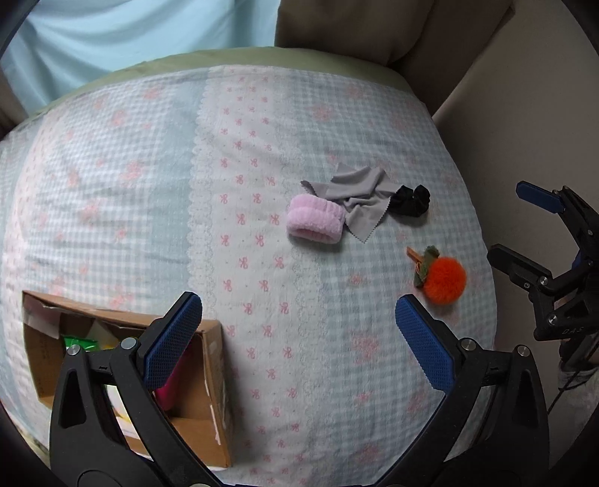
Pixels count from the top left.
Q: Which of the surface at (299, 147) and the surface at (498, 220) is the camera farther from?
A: The surface at (498, 220).
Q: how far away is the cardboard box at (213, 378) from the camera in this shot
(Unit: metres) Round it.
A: About 0.17 m.
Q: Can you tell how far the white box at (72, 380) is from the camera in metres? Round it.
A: Not in frame.
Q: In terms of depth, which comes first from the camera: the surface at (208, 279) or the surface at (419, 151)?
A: The surface at (208, 279).
